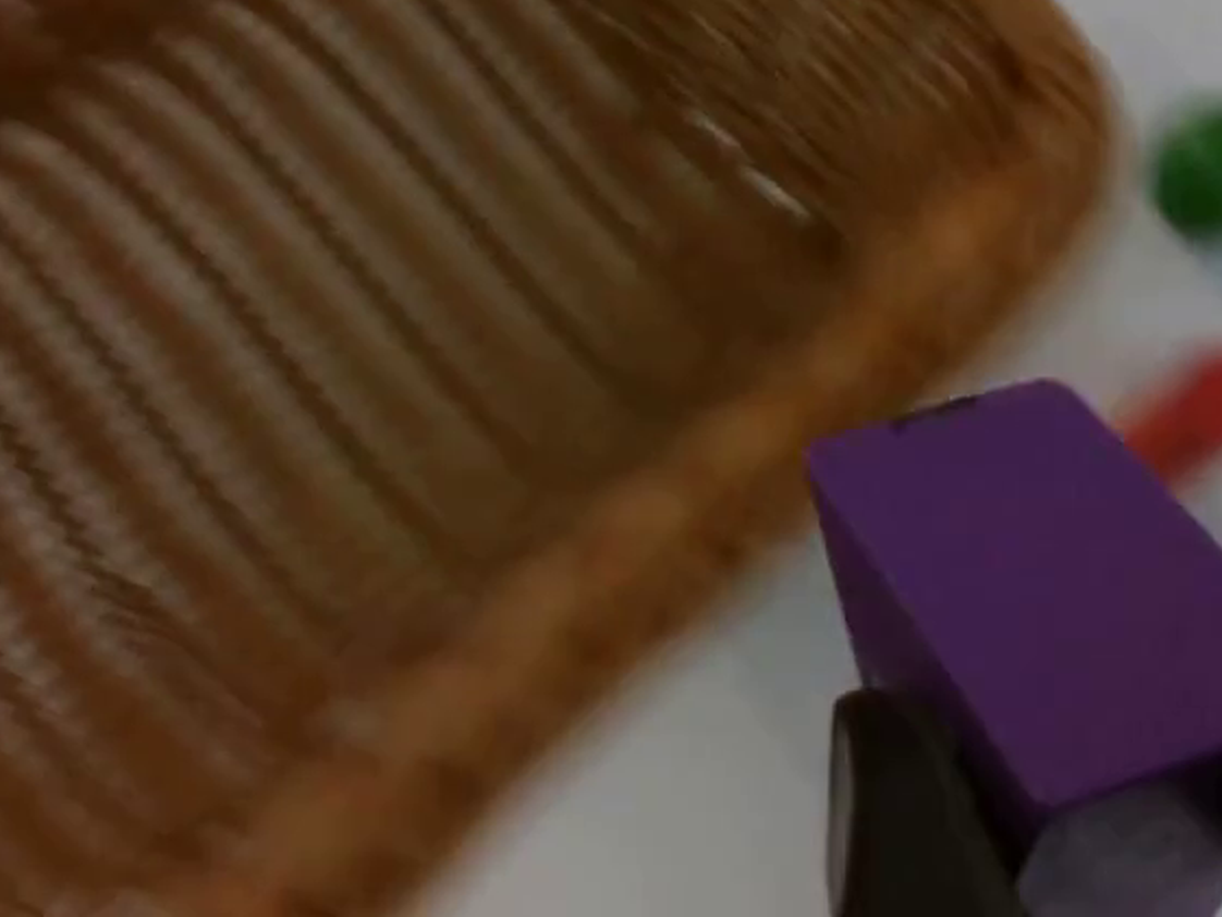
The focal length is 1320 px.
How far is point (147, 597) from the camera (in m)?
0.398
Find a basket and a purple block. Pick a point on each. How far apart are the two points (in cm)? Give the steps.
Basket: at (410, 251), depth: about 43.9 cm
Purple block: at (1029, 584), depth: about 11.6 cm
Gap in the image plane: about 12.4 cm
Depth gap = 43.9 - 11.6 = 32.3 cm
Distance = sqrt(gap in the image plane^2 + depth gap^2) = sqrt(12.4^2 + 32.3^2) = 34.6 cm
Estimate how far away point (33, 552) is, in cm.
40.1
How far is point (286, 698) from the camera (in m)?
0.390
